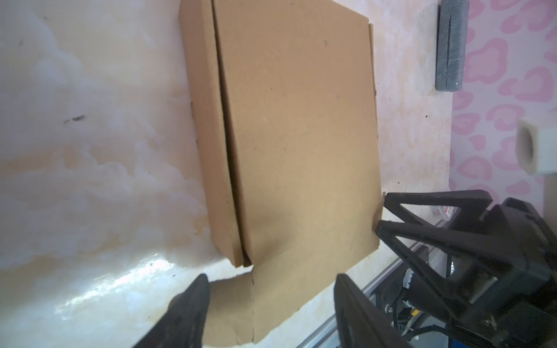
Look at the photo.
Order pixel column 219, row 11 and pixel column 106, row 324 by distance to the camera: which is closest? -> Pixel column 219, row 11
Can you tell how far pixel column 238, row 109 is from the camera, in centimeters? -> ~10.3 cm
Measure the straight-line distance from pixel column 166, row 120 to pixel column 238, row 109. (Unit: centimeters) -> ~6.0 cm
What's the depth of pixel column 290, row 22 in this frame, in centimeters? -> ~12.0 cm
